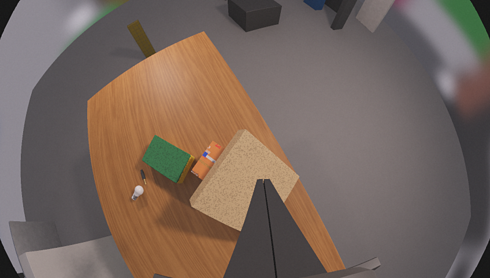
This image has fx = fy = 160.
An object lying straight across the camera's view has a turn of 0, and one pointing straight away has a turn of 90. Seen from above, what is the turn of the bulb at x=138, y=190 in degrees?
54°
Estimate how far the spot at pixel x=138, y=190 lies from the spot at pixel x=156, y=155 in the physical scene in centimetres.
10.2 cm
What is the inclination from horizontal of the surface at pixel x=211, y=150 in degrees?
0°
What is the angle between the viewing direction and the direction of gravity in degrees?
16°
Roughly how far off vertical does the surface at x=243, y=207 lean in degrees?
61°
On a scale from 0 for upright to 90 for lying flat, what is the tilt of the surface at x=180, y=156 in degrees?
90°
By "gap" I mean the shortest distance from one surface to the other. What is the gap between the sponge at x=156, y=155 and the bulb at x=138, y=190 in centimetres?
6.1 cm
